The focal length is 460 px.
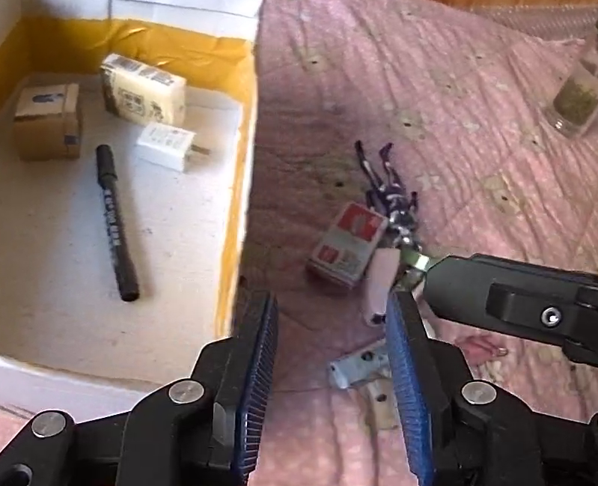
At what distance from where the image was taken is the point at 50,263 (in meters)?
0.285

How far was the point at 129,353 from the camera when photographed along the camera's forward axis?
0.875 ft

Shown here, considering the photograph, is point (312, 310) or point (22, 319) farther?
point (312, 310)

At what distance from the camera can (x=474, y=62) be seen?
0.590 m

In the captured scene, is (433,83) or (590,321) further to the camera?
(433,83)

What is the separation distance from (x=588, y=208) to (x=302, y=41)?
1.285 feet

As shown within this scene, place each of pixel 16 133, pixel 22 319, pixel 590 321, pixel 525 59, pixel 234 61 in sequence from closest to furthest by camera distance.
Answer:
pixel 590 321
pixel 22 319
pixel 16 133
pixel 234 61
pixel 525 59

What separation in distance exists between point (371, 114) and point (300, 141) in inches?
3.82

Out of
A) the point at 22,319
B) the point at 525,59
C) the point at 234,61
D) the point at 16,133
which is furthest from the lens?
the point at 525,59

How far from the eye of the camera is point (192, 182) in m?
0.353

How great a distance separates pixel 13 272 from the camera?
27.3cm

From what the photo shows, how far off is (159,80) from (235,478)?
328 millimetres

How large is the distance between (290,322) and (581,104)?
0.492m

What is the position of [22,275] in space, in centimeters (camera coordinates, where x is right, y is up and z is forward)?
(-18.7, -2.8, 27.4)

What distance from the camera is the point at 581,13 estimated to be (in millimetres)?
685

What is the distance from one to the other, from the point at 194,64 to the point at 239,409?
1.156ft

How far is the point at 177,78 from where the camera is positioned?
342 millimetres

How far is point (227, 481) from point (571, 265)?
16.79 inches

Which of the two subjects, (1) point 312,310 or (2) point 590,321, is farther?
(1) point 312,310

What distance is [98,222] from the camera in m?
0.313

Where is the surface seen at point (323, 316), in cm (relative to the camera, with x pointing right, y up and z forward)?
(1.6, -5.0, 31.4)

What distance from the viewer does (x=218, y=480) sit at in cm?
7.1

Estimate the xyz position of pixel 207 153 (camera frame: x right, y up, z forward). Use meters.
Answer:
(-0.074, 0.070, 0.363)
